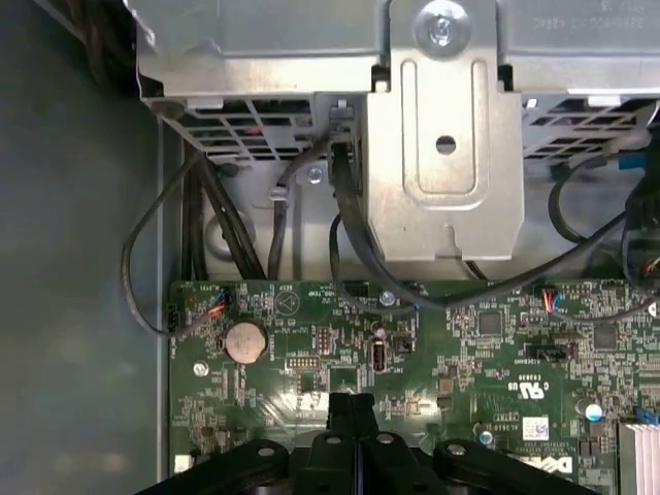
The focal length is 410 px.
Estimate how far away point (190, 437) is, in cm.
20.5
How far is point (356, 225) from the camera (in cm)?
13.6
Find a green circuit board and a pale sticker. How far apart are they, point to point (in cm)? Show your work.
Green circuit board: pixel (310, 341), depth ~ 20.6 cm
Pale sticker: pixel (535, 425), depth ~ 20.3 cm
Difference across the image ~ 12.0 cm
Depth difference = 20.6 - 20.3 = 0.3 cm
Total distance = sqrt(difference across the image**2 + depth difference**2) = sqrt(12.0**2 + 0.3**2) = 12.0 cm
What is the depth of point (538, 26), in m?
0.127
